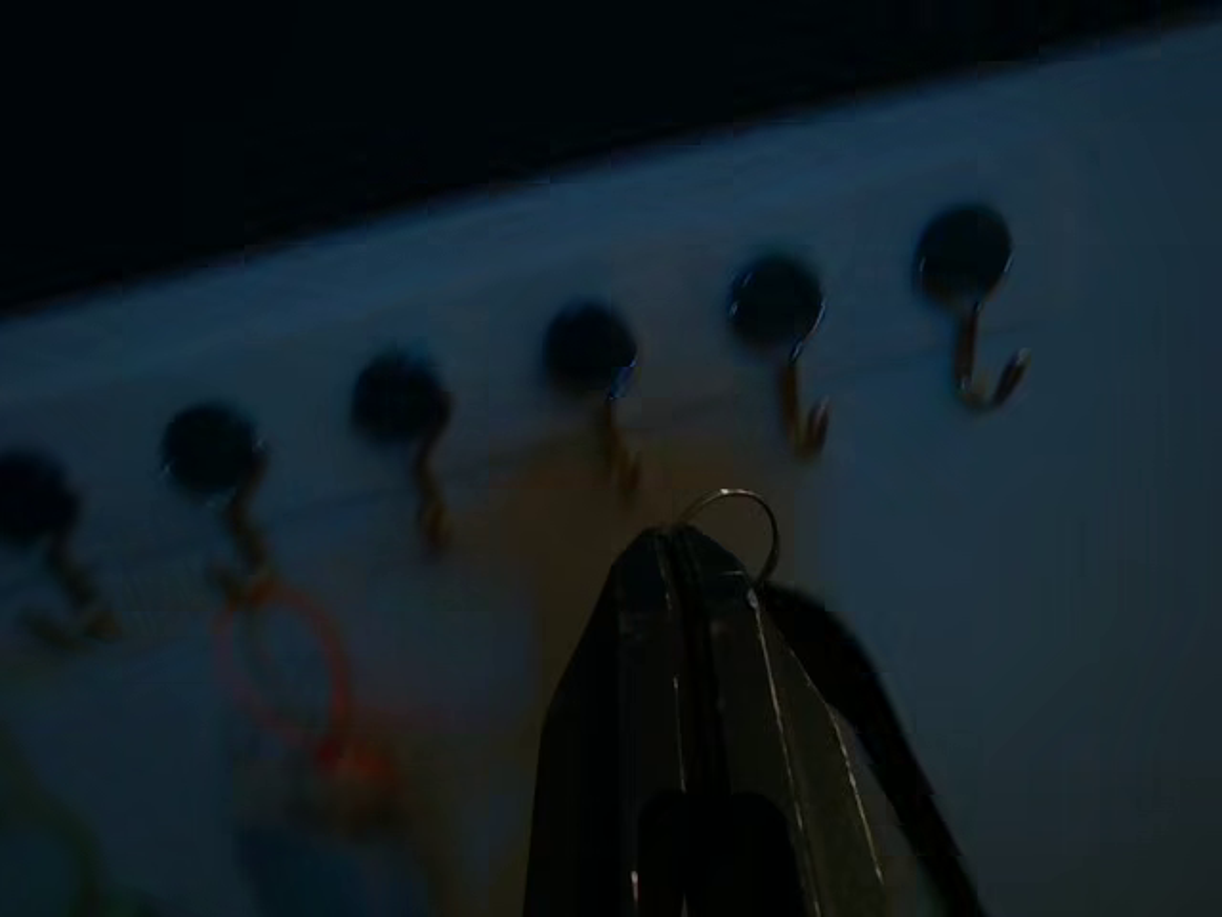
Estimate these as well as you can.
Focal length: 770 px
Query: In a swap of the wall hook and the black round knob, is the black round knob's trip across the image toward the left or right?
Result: Right
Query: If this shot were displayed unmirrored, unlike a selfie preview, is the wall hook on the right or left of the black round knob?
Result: Right
